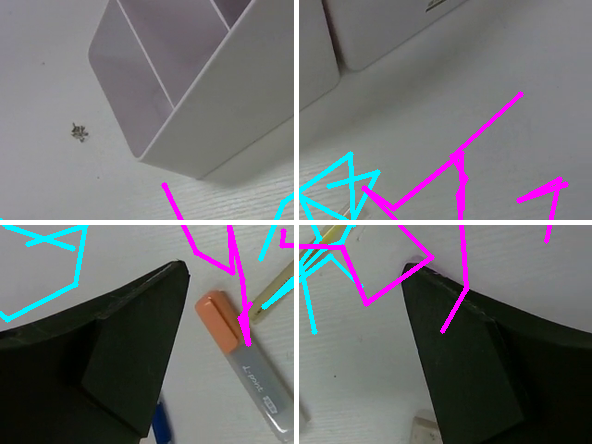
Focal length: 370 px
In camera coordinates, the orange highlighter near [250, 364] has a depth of 10.1 inches.
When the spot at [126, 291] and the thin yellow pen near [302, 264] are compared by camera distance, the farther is the thin yellow pen near [302, 264].
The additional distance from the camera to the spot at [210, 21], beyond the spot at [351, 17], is 1.6 inches.
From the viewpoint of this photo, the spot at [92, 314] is 3.6 inches away.
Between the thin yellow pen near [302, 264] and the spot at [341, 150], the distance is 3.4 inches.
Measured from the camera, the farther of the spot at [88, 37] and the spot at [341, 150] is the spot at [88, 37].
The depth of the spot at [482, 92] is 9.5 inches.
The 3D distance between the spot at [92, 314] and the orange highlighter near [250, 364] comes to 7.3 inches.
